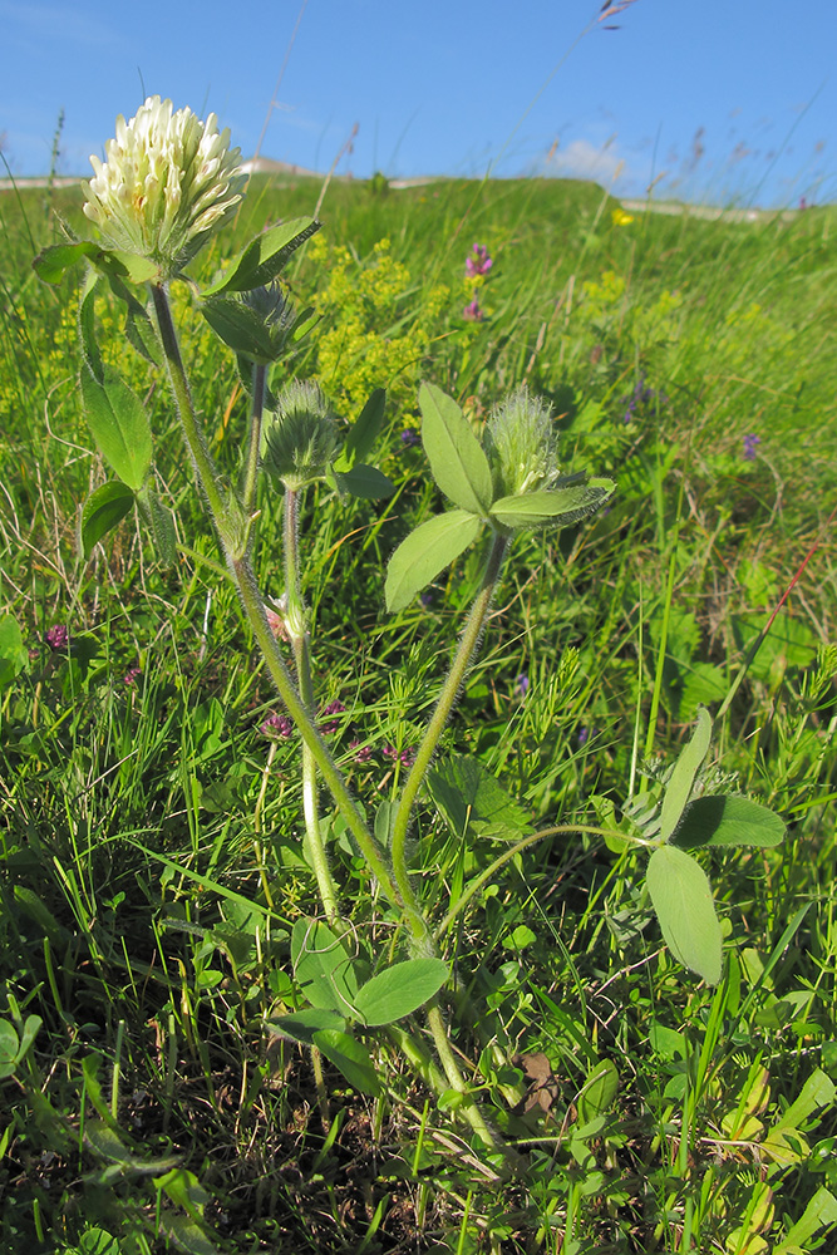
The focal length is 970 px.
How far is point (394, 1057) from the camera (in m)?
0.24
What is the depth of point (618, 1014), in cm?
26.0
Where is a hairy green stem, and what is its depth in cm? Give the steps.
Position in the image: (257, 606)
Endpoints: (152, 285), (413, 928)
Size in pixels = √((413 - 152)² + (928 - 285)²) = 694 px
Actual size ≈ 15.5 cm
Depth = focal length · actual size / size in pixels = 970 · 15.5 / 694 = 21.7 cm
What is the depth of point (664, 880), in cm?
21.2
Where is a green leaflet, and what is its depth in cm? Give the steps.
Position in the image: (685, 911)
Endpoints: (663, 846), (712, 984)
Size in pixels = √((712 - 663)² + (984 - 846)²) = 146 px
Actual size ≈ 3.1 cm
Depth = focal length · actual size / size in pixels = 970 · 3.1 / 146 = 20.6 cm
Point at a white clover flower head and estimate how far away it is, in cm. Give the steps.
Position in the image: (165, 185)
Endpoints: (132, 251), (196, 117)
Size in pixels = √((196 - 132)² + (251 - 117)²) = 148 px
Actual size ≈ 3.0 cm
Depth = focal length · actual size / size in pixels = 970 · 3.0 / 148 = 19.7 cm
